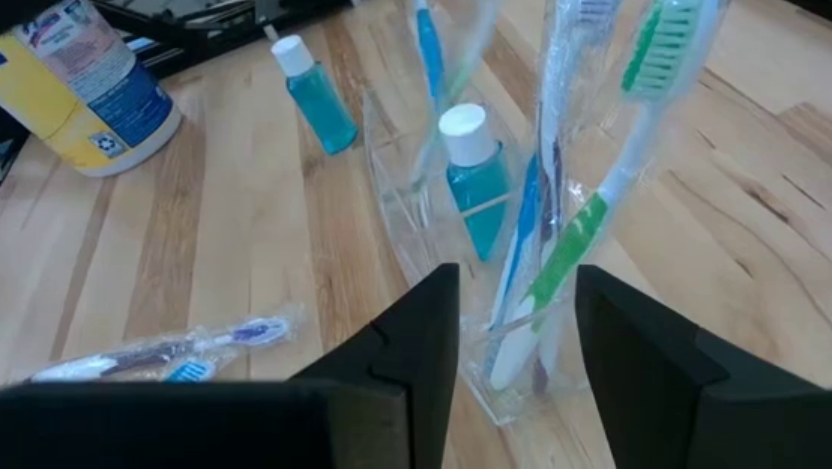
Question: Would the gripper have to move left or right to meet the white cap at 467,134?
Answer: Compared with the jaws, the white cap at 467,134 is off to the left.

Question: The white cap at 467,134 — how far ahead of the fingertips along the approach axis?
Answer: Looking down the gripper's axis, the fingertips are behind the white cap at 467,134 by 4.7 inches.

